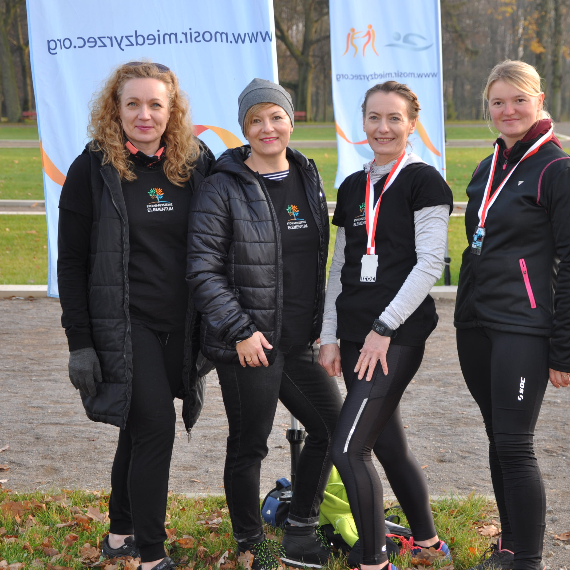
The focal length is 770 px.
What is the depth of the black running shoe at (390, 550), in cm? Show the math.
Edges: (346, 559), (398, 547)
Actual size across the line of sight ≈ 23.2 cm
Apparent size = sqrt((398 - 346)^2 + (559 - 547)^2) = 53 px
Distance = focal length * actual size / apparent size = 770 * 23.2 / 53 = 337.1 cm
